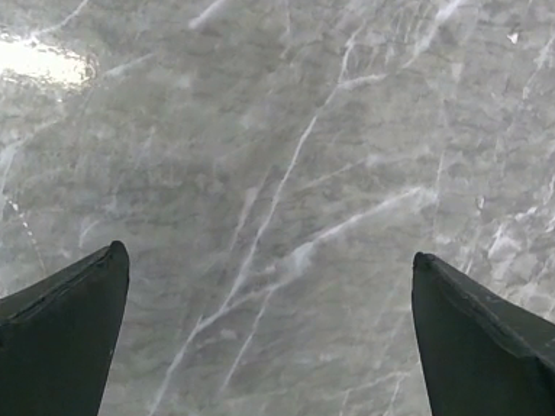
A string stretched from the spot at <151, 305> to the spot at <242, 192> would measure 7.2 cm.
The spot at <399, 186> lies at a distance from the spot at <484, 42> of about 10.1 cm.
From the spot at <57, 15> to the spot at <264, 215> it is 13.5 cm.
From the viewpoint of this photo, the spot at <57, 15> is 25.0 cm away.
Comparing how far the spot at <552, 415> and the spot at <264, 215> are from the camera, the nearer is the spot at <552, 415>.
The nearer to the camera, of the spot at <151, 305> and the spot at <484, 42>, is the spot at <151, 305>.
